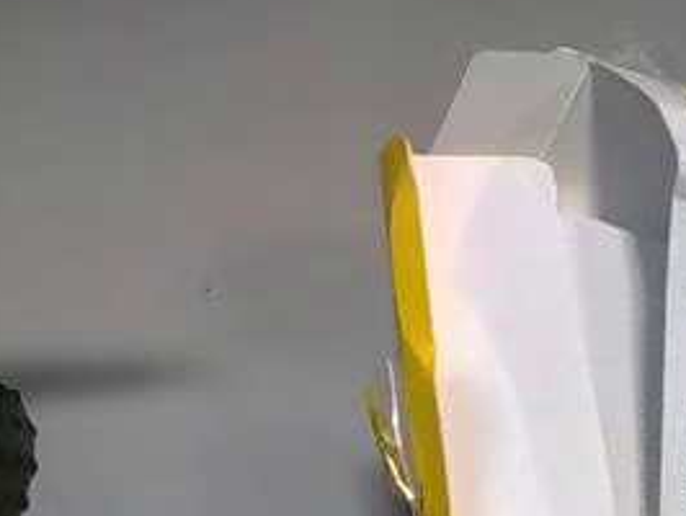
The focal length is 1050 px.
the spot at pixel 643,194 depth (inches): 6.8
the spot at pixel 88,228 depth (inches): 13.9
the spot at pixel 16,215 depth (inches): 14.2
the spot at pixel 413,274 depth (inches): 6.5
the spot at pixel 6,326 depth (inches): 11.8
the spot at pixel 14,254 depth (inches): 13.3
